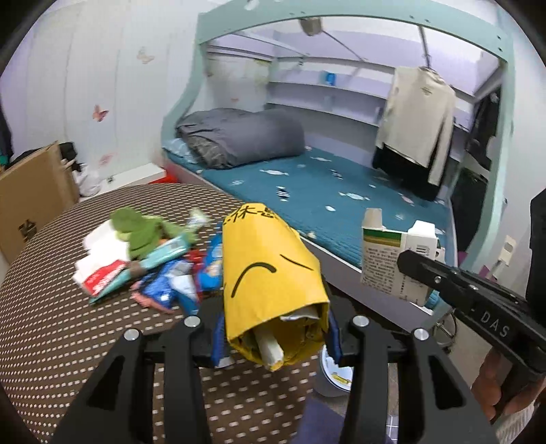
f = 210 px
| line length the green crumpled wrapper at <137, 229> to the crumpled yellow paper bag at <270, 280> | 242mm |
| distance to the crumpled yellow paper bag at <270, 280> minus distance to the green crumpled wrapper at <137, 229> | -157mm |
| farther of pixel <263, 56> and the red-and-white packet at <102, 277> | Pixel <263, 56> |
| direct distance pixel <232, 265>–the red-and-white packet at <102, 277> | 204mm |
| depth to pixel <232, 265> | 99mm |
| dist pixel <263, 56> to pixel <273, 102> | 548mm |
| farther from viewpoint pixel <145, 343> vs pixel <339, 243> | Pixel <339, 243> |
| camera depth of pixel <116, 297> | 185mm |
